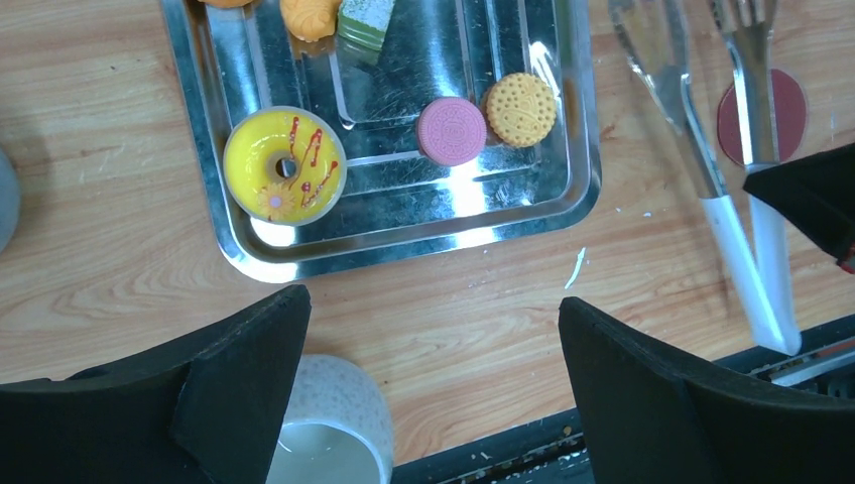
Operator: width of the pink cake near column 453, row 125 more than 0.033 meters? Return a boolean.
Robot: true
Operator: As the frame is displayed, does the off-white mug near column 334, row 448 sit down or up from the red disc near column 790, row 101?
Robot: down
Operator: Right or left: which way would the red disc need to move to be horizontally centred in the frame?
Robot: left
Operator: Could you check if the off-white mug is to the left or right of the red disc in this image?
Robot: left
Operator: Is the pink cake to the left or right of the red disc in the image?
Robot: left
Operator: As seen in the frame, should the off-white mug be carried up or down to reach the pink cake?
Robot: up
